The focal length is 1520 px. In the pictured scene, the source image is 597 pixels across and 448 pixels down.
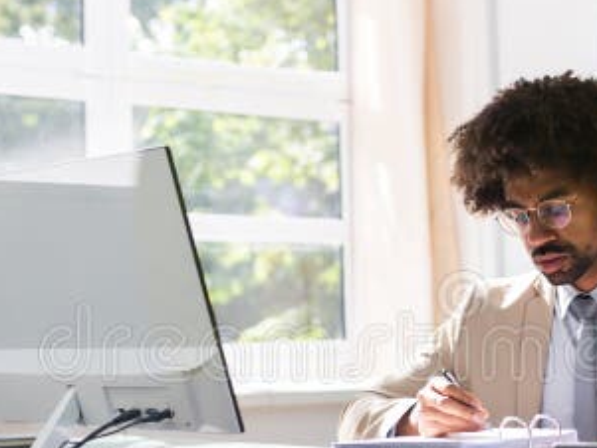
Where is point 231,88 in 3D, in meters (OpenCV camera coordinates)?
(-0.19, -0.38, 4.26)

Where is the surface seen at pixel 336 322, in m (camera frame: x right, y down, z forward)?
(0.11, 0.29, 4.42)

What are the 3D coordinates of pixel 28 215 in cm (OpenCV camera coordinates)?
(-36, -1, 206)

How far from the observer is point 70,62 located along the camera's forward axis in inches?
155

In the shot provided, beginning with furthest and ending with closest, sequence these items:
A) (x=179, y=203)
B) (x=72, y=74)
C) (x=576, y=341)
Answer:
1. (x=72, y=74)
2. (x=576, y=341)
3. (x=179, y=203)

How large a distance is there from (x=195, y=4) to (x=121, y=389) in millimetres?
2390

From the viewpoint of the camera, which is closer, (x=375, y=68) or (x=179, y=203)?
(x=179, y=203)

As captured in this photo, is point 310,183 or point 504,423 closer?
point 504,423

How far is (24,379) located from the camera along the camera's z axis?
7.06 feet

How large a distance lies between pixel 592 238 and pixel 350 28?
229 cm

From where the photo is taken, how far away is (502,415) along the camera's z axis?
237 centimetres

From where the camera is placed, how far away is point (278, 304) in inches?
170

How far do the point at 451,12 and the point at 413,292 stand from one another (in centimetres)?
89

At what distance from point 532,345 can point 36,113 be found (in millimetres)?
1863

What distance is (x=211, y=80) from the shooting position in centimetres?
420

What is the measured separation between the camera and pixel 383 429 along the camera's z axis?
219cm

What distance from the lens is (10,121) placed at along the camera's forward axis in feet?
12.5

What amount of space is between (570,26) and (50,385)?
2756 millimetres

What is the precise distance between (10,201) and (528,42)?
2768mm

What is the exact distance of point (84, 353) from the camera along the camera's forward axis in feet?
6.62

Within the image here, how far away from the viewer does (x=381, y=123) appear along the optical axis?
4.46 meters

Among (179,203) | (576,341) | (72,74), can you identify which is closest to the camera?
(179,203)
